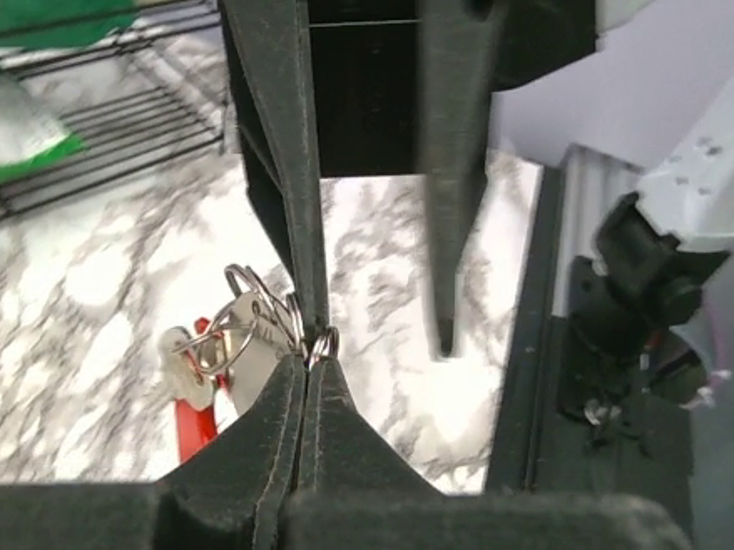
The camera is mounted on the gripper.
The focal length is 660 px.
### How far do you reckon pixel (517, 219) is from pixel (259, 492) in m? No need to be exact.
0.65 m

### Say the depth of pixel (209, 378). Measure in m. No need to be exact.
0.18 m

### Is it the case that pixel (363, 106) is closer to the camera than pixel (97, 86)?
yes

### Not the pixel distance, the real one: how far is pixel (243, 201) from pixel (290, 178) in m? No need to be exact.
0.48 m

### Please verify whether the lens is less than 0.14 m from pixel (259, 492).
yes

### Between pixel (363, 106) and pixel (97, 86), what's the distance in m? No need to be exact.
0.58 m

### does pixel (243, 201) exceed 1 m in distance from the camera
no

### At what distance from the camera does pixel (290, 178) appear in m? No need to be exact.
0.15 m

